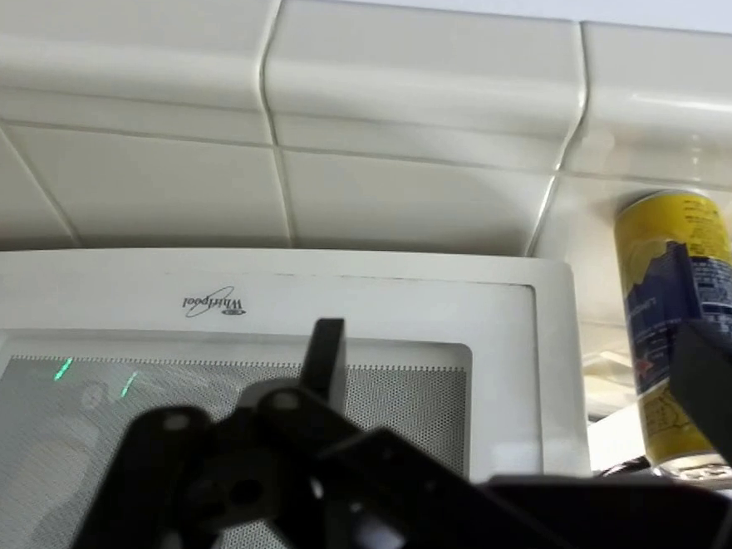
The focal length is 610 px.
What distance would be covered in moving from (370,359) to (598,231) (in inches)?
6.08

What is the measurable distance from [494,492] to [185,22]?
0.285 metres

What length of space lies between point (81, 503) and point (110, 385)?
65 millimetres

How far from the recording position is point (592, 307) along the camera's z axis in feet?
1.369

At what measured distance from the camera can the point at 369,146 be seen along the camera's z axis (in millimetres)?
320

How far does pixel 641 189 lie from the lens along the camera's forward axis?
1.060ft

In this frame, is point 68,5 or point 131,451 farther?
point 68,5

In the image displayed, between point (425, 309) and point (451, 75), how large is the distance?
0.126 meters

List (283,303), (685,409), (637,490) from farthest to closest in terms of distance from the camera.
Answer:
1. (283,303)
2. (685,409)
3. (637,490)

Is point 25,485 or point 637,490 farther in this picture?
point 25,485

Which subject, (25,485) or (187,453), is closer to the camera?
(187,453)

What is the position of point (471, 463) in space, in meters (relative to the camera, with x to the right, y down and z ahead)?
(0.051, 0.092, 0.292)

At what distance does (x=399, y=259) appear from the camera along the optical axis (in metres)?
0.360

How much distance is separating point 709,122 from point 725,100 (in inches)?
0.45

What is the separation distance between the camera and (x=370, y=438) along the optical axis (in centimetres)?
9.7

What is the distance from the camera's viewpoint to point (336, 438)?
0.330 ft

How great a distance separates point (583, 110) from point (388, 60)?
0.315 ft

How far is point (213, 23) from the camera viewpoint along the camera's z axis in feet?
0.994

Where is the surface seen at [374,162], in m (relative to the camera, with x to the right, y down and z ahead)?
(0.005, -0.061, 0.331)

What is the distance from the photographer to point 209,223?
1.299 ft

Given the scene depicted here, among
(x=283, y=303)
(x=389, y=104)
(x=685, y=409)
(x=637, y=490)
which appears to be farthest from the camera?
(x=283, y=303)

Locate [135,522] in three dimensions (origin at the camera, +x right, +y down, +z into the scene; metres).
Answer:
(-0.032, 0.034, 0.086)

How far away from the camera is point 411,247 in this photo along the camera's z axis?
1.281 ft
